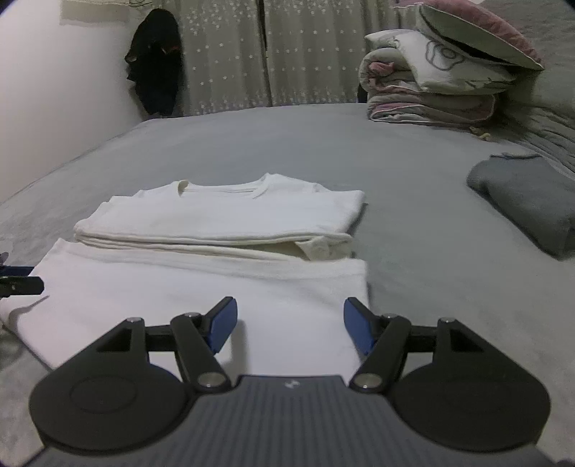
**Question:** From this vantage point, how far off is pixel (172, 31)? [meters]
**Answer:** 1.702 meters.

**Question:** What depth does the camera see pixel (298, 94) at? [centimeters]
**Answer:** That's 210.3 centimeters.

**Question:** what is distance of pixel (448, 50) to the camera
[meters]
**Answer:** The depth is 0.544 meters.

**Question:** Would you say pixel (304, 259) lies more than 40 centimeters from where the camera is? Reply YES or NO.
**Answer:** NO

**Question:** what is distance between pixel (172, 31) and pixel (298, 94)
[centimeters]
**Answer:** Somewhere around 136.0 centimeters.

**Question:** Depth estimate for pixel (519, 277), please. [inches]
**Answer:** Somewhere near 6.6 inches.

